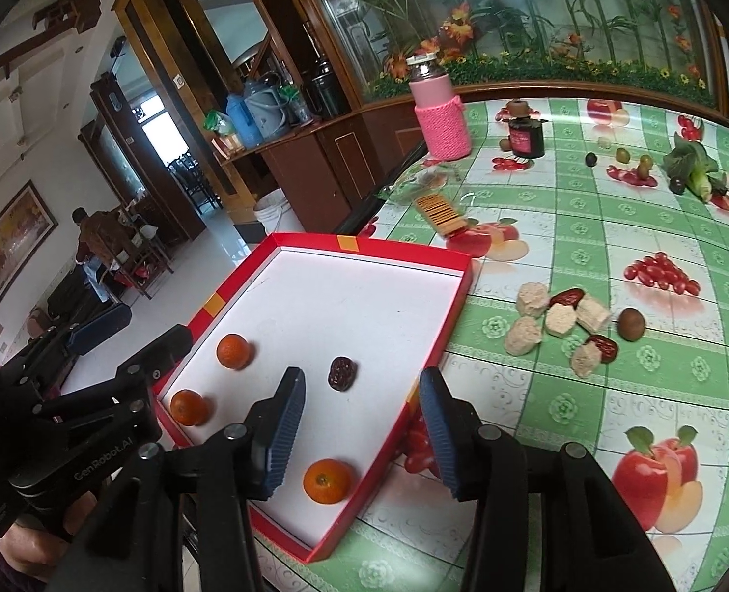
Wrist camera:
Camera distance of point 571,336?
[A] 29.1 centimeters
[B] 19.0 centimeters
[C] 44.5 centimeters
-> B
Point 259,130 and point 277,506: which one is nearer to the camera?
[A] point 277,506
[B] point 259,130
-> A
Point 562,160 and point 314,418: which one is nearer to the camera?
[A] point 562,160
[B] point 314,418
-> B
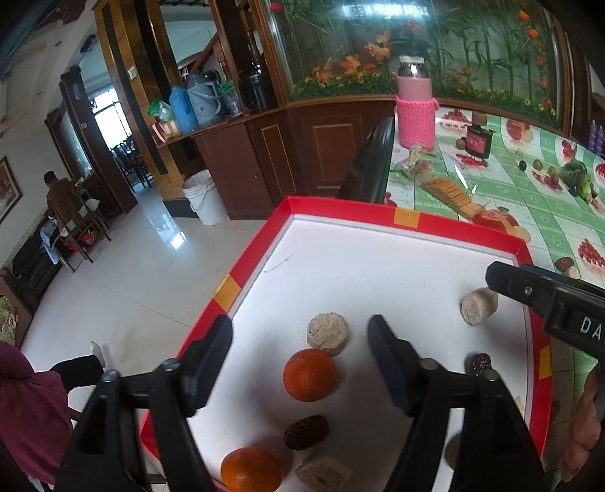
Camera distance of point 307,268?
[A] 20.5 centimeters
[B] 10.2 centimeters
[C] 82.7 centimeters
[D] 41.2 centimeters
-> A
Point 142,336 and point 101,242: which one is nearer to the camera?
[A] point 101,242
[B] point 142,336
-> B
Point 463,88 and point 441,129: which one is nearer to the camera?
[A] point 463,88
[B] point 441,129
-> B
